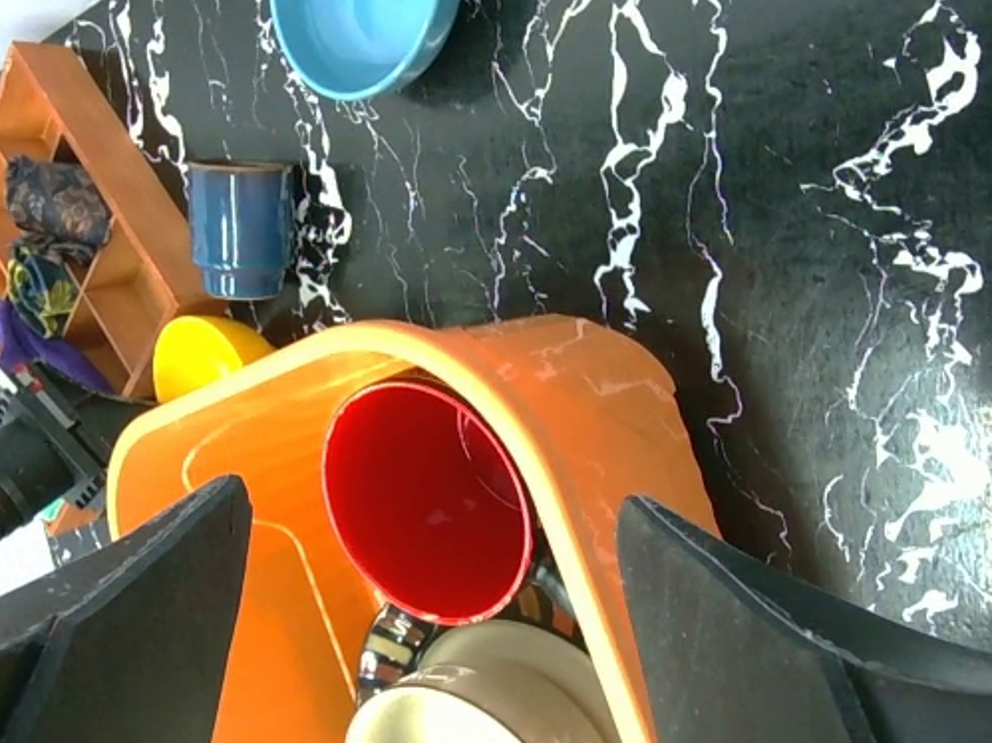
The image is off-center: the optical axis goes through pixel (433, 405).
Can you work out the 3D position of the blue cup relative to the camera? Please use x right, y down, z forward and give the numbers in mm.
(-113, -122, 459)
